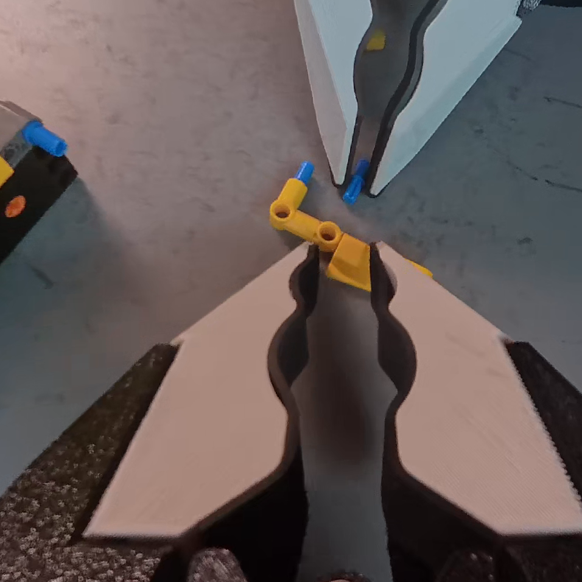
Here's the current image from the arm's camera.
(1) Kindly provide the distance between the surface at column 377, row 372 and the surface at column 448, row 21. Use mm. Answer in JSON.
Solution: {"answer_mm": 101}
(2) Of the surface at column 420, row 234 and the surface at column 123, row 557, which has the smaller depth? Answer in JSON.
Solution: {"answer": "surface at column 123, row 557"}
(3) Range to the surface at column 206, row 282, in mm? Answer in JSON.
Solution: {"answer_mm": 155}
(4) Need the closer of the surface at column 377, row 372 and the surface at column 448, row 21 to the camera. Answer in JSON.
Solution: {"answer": "surface at column 448, row 21"}
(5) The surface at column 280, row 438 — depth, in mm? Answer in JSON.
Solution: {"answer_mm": 77}
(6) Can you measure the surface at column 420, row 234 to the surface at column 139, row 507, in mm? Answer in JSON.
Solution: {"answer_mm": 126}
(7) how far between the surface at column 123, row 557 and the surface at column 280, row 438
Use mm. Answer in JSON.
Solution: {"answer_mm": 25}
